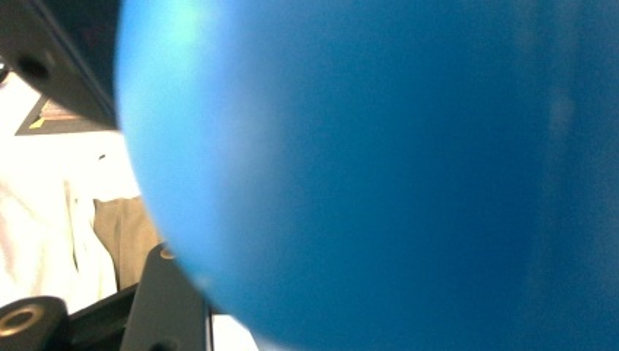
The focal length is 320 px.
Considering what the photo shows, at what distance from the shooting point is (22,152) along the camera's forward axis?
1.332 metres

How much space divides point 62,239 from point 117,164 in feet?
3.448

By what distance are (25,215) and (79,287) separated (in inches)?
3.50

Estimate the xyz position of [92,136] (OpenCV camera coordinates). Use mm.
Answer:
(-924, -163, 1346)

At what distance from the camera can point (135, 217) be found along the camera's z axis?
1.256 ft

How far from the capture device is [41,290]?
0.271m

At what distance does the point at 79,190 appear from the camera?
0.401 m

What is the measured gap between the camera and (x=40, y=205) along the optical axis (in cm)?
33.4

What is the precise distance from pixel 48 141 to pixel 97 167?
336mm

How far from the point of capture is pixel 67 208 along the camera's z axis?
36.2 centimetres

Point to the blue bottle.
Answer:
(380,176)

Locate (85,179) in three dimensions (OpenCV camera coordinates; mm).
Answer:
(-859, 16, 1210)

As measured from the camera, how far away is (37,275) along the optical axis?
273mm

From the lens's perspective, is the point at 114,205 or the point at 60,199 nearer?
the point at 60,199

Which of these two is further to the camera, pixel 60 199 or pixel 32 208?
pixel 60 199

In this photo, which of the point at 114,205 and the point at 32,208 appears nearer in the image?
the point at 32,208

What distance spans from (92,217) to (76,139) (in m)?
1.241

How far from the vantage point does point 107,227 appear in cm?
36.9
